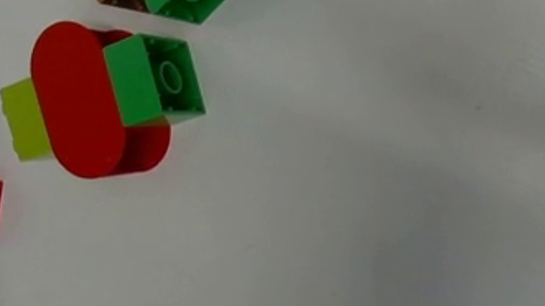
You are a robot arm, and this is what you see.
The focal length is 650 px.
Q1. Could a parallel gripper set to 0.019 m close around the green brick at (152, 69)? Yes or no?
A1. No.

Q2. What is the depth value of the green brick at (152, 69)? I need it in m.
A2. About 0.244 m.

